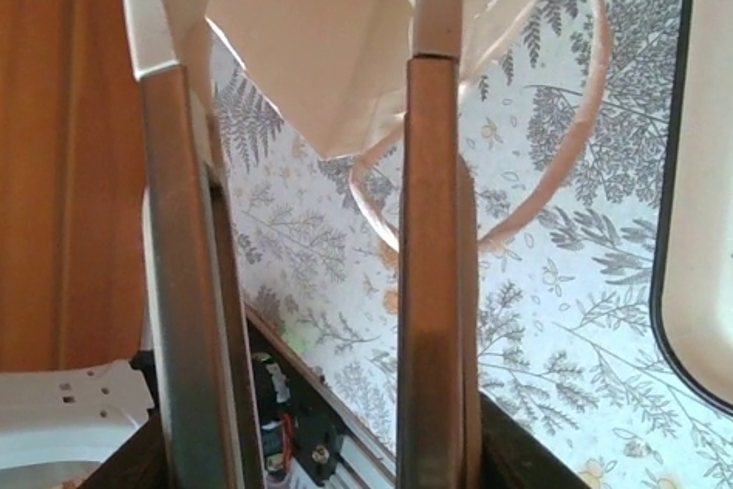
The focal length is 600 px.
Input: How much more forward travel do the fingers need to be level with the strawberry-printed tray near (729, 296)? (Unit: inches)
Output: About 5.8 inches
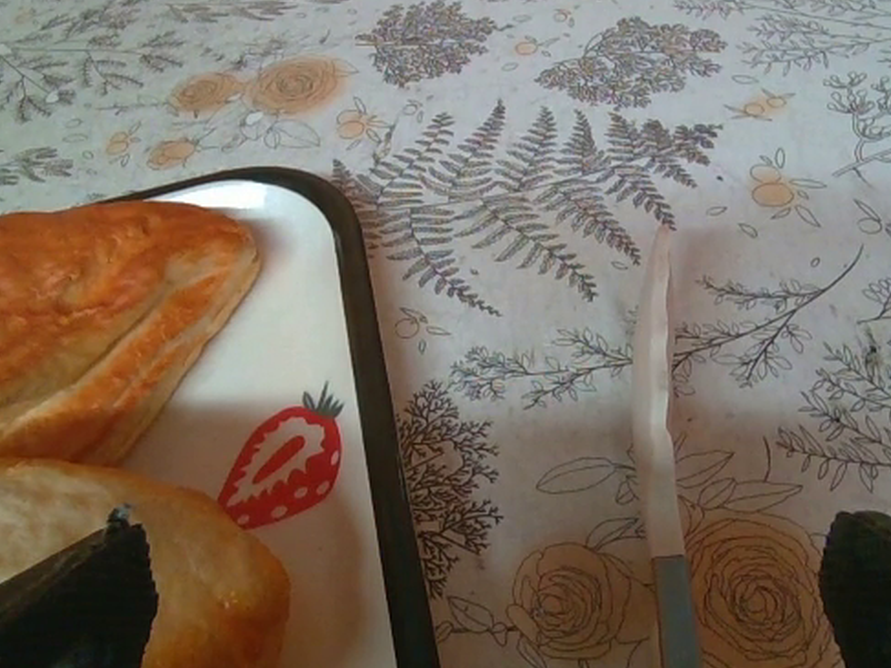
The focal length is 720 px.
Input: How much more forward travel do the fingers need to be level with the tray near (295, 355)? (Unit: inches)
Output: About 4.3 inches
